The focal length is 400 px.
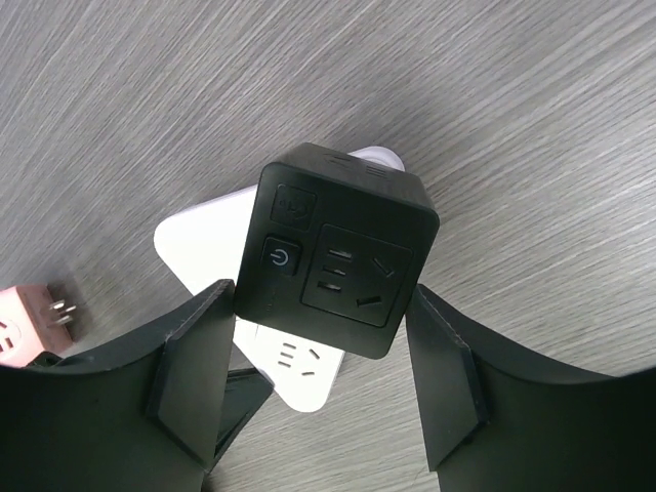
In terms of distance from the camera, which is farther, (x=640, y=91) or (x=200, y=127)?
(x=200, y=127)

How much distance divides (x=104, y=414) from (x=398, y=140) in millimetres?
180

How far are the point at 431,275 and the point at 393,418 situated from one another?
0.311 ft

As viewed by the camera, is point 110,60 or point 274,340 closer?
point 274,340

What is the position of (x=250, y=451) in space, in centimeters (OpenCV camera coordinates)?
(-5.8, 15.1, 29.2)

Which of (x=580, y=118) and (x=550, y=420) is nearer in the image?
(x=550, y=420)

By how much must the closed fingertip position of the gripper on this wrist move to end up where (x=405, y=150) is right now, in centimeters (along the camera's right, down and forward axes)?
(4.2, -6.7, 5.6)

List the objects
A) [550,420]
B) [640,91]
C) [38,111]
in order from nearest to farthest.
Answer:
1. [550,420]
2. [640,91]
3. [38,111]

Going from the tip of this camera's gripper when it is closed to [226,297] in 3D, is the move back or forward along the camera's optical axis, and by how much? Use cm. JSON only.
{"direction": "back", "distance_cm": 2.0}

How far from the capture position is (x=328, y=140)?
219 mm

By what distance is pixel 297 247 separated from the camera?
0.130m

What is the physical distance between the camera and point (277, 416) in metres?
0.276

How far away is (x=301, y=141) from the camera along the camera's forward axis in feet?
0.738

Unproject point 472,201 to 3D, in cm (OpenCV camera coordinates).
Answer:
(7.1, -2.2, 19.9)

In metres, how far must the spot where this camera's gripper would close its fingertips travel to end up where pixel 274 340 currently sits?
0.076

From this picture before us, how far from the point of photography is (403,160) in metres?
0.207

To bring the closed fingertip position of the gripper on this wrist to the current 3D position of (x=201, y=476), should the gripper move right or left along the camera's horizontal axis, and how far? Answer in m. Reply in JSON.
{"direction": "left", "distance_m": 0.031}

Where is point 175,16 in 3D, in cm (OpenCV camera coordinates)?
(-9.2, -13.7, 23.7)

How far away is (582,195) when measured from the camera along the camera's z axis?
0.592 ft

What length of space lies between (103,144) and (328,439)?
0.256 metres

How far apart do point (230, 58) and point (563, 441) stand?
0.238 m

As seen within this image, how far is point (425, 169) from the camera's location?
8.01 inches

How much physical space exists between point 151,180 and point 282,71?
0.120m

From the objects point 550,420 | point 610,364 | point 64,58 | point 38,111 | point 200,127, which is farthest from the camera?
point 38,111

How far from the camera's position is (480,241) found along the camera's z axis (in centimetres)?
20.1

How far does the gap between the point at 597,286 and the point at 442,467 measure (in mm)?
133

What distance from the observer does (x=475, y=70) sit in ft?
0.609
